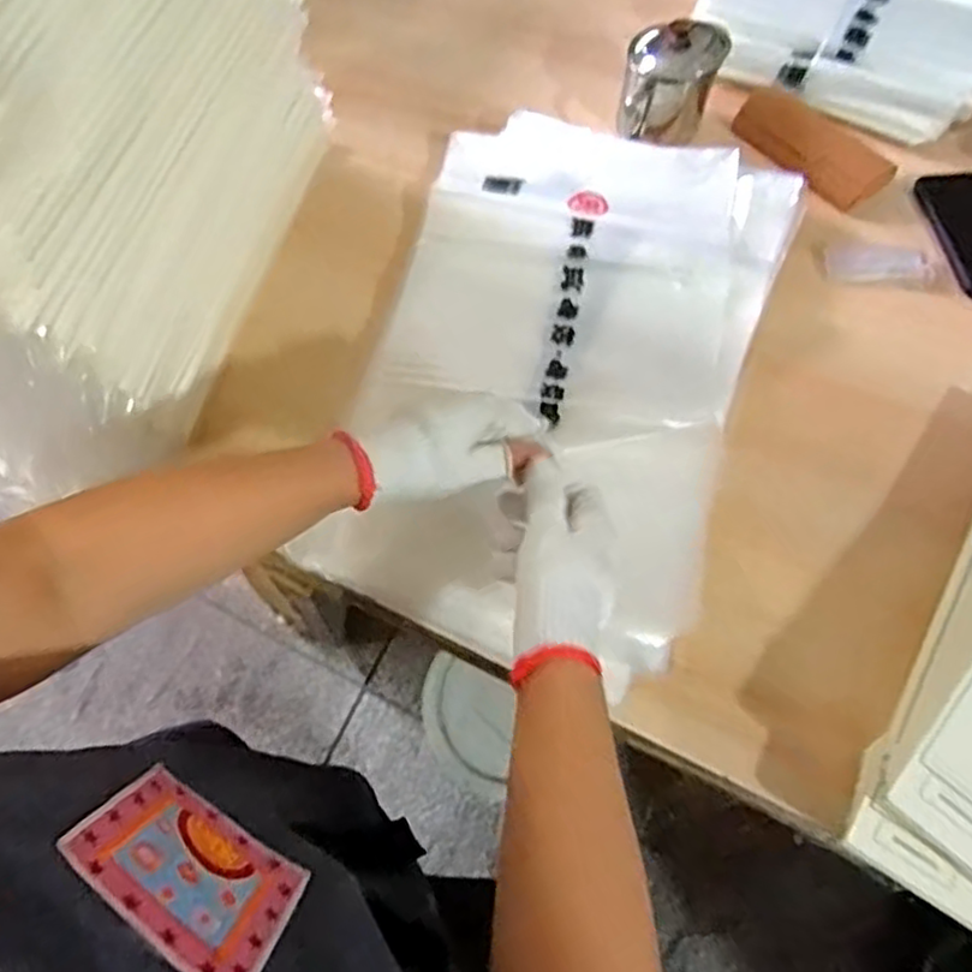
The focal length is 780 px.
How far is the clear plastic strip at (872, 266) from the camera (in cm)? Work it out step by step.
Edge pixels: (823, 263), (934, 263)
True size ≈ 10.2 cm
Size in pixels = 934 - 823 = 111 px
Distance from the camera = focal length * true size / size in pixels = 780 * 10.2 / 111 = 71.7 cm
